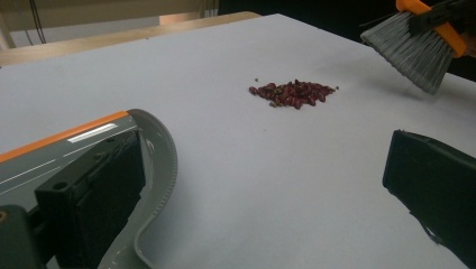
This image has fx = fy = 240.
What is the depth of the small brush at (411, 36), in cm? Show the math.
Physical size ≈ 11.1 cm
Opposite edges: (389, 17), (447, 68)
Size in the image = √((447 − 389)² + (68 − 17)²) = 77 px
Depth = focal length × physical size / size in the image = 240 × 11.1 / 77 = 34.6 cm
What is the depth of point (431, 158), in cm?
7.1
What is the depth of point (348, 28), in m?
0.84
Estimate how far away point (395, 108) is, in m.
0.34
